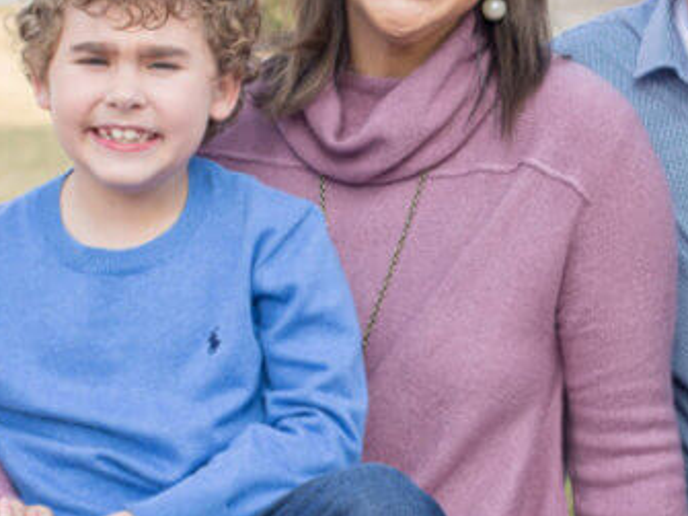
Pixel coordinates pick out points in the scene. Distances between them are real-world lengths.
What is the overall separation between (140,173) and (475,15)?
69 cm

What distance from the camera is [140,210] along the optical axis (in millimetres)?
2916

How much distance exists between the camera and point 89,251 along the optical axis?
9.41 ft

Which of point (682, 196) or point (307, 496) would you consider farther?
point (682, 196)

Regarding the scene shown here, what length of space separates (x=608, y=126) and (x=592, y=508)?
0.66 m

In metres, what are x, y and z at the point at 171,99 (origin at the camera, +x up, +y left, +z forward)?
(0.25, 0.27, 2.82)

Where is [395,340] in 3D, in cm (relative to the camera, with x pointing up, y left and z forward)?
(-14, -9, 299)

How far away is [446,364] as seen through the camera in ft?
9.68

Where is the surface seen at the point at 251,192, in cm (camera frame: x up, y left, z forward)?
(11, 15, 292)

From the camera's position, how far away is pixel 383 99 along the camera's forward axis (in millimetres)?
3052

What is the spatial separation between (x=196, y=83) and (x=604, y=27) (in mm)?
1009

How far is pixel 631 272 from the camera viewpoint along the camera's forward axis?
9.80 feet

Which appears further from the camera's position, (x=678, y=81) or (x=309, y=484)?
(x=678, y=81)

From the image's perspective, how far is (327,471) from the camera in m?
2.68

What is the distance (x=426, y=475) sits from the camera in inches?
117

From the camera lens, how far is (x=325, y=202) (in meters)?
3.09

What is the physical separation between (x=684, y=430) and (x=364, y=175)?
2.54 feet

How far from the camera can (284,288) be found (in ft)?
9.19

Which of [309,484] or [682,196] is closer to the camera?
[309,484]

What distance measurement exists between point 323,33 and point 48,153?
9.50m

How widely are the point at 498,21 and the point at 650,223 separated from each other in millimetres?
436
